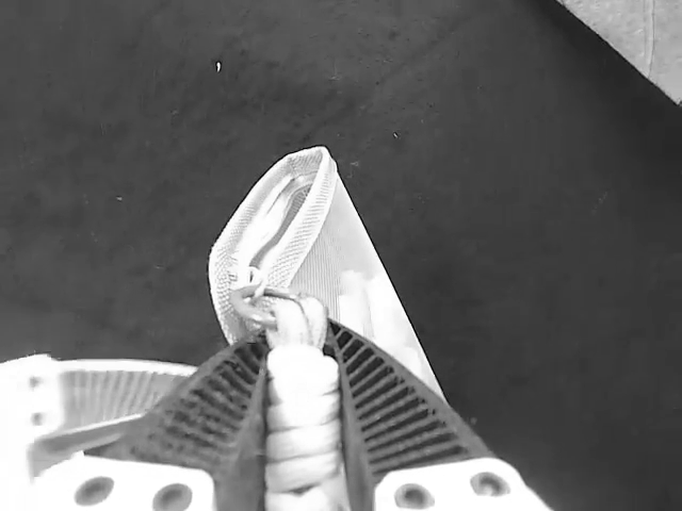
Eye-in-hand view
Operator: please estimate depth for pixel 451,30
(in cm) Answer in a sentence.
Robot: Pixel 451,30 sits 39.0 centimetres from the camera.
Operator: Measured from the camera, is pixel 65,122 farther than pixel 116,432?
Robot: Yes.
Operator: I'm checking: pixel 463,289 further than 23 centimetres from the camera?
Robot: Yes.
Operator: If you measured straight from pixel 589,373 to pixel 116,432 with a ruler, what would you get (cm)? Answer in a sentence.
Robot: The vector from pixel 589,373 to pixel 116,432 has a length of 29.9 centimetres.
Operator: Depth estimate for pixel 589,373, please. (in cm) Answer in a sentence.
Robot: The camera is separated from pixel 589,373 by 32.7 centimetres.
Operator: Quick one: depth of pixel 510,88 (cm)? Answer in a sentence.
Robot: Measured from the camera, pixel 510,88 is 37.8 centimetres away.
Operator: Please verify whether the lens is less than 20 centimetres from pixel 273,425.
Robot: Yes.
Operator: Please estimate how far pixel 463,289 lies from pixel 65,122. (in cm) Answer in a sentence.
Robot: The real-world distance between pixel 463,289 and pixel 65,122 is approximately 31.4 centimetres.
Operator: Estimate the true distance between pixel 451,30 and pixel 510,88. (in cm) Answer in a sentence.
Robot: Taking depth into account, pixel 451,30 and pixel 510,88 are 6.8 centimetres apart.
